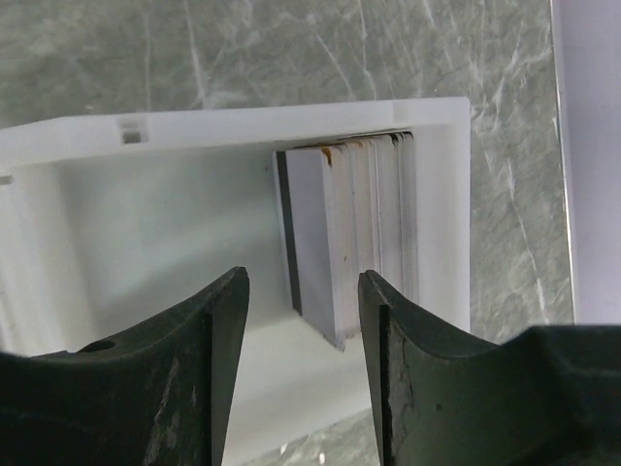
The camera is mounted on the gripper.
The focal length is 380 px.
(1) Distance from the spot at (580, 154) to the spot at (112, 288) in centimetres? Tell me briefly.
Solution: Just about 38.8 cm.
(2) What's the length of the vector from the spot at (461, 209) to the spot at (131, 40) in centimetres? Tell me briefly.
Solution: They're about 21.9 cm apart.
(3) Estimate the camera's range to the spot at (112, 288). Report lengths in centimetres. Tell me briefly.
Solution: Roughly 17.7 cm.
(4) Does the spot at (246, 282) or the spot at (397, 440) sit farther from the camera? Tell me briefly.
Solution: The spot at (246, 282) is more distant.
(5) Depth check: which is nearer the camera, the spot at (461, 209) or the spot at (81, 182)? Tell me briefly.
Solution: The spot at (81, 182) is nearer the lens.
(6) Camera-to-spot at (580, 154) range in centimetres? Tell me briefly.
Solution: Roughly 34.4 cm from the viewpoint.
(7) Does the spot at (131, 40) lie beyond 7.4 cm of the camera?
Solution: Yes
